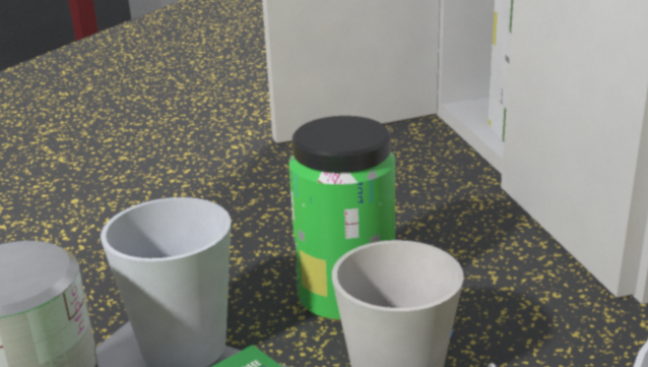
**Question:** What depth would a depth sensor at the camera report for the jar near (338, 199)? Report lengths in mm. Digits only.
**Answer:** 530

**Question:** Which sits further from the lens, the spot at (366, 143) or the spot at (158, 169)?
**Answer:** spot at (158, 169)

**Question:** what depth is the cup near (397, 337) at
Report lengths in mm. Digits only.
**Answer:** 464

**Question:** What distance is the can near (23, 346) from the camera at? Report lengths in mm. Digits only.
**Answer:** 421

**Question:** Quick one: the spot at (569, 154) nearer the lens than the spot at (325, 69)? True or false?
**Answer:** True

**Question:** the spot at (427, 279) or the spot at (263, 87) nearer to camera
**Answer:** spot at (427, 279)

